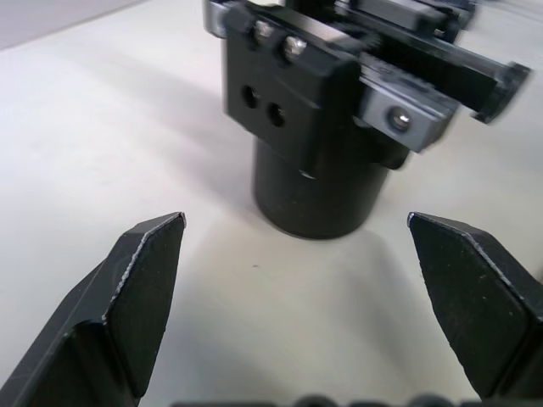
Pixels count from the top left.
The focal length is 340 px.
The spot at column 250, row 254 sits 11.4 centimeters from the camera.
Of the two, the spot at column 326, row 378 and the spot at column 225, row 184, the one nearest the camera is the spot at column 326, row 378.
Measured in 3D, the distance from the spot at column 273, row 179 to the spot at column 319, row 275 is 3.5 centimeters.
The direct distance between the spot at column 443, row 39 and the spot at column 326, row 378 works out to 9.2 centimeters.
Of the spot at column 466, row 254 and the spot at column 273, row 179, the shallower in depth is the spot at column 466, row 254.
